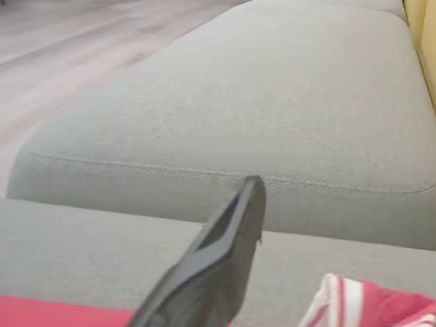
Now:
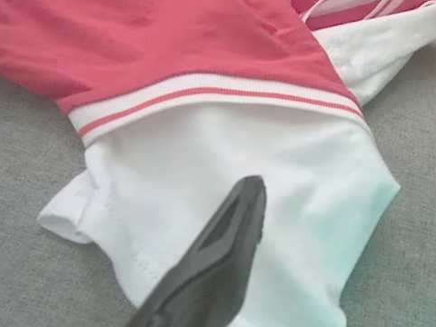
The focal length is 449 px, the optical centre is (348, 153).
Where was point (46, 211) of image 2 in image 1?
out of view
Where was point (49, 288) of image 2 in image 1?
out of view
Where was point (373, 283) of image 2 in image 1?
out of view
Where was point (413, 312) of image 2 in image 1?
out of view
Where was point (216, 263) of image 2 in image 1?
on the gripper
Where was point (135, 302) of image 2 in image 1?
out of view
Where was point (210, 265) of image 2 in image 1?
on the gripper
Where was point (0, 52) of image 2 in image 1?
out of view
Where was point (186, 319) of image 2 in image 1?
on the gripper
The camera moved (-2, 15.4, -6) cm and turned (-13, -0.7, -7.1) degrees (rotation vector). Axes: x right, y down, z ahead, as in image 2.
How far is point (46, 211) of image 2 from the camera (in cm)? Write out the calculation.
In image 1: out of view, so can't triangulate
Depth: about 16.3 cm
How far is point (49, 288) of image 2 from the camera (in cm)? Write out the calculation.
In image 1: out of view, so can't triangulate
Depth: about 14.8 cm
